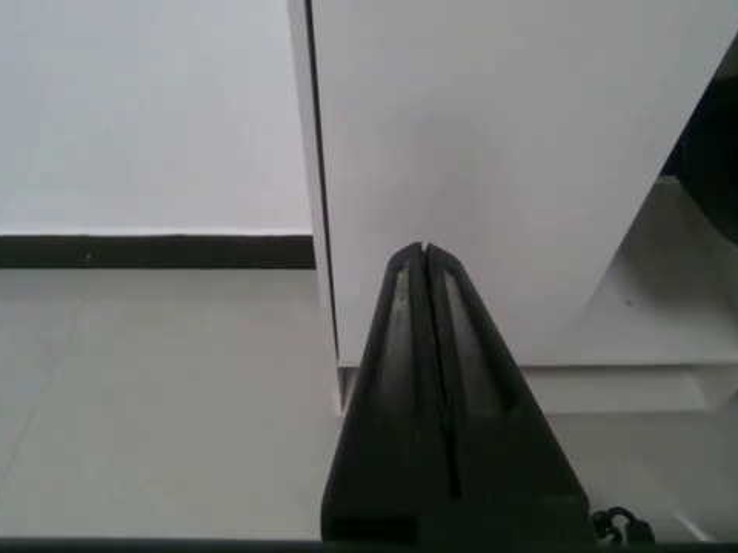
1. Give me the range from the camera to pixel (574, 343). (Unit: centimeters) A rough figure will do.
48
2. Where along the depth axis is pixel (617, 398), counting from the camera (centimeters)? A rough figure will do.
57
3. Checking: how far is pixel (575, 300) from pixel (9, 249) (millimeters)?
650
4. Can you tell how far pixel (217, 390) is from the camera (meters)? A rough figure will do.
0.56
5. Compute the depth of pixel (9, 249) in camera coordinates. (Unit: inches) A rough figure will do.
24
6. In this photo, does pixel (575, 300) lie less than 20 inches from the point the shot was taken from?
yes
